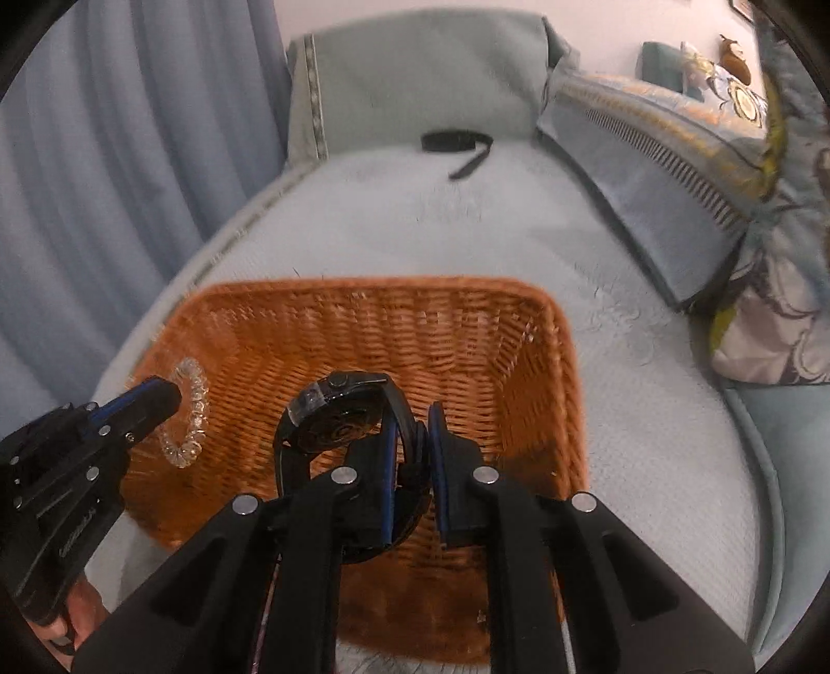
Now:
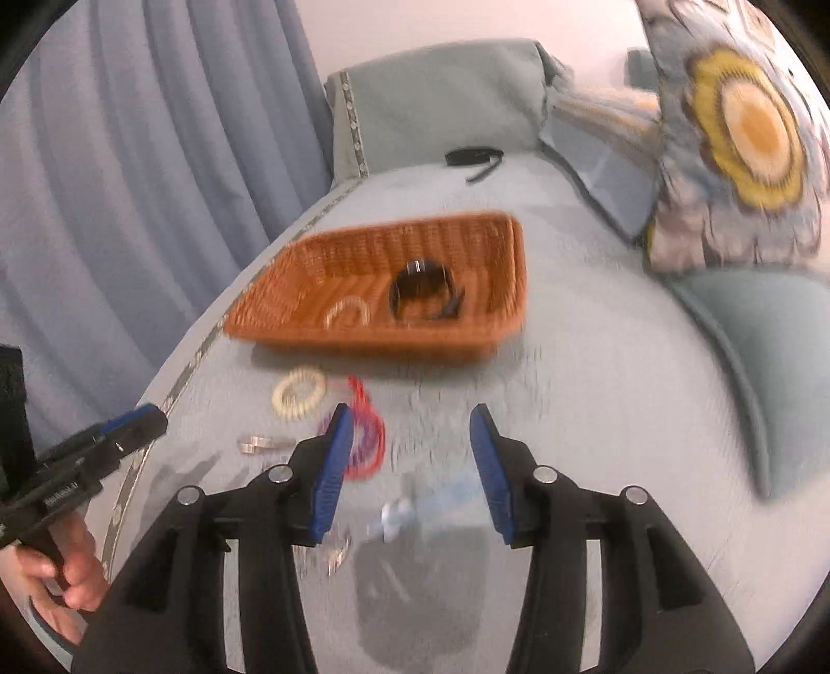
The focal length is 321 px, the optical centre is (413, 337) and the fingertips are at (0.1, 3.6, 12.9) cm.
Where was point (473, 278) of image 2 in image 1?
[466, 391]
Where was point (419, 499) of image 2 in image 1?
out of view
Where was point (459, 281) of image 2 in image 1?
[443, 394]
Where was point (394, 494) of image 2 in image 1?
out of view
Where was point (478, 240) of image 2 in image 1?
[480, 323]
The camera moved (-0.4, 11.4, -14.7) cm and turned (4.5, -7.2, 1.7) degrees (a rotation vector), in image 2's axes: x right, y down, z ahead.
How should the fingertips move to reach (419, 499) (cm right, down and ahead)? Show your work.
Same point in image 1: out of view, so can't triangulate
Estimated depth ≈ 18.8 cm
Right of the camera ≈ 0.4 cm
Down from the camera ≈ 10.5 cm
From the fingertips = (right, down, depth) - fingertips = (0.4, 10.5, 18.8) - (0.1, 3.6, 12.9) = (0.3, 6.9, 5.9) cm
If I closed now, would that point be between the fingertips? no
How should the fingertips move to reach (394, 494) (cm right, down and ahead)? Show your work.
Same point in image 1: out of view, so can't triangulate
Estimated depth ≈ 19.4 cm
Right of the camera ≈ -1.3 cm
Down from the camera ≈ 10.4 cm
From the fingertips = (right, down, depth) - fingertips = (-1.3, 10.4, 19.4) - (0.1, 3.6, 12.9) = (-1.4, 6.8, 6.5) cm
If I closed now, would that point be between the fingertips? no
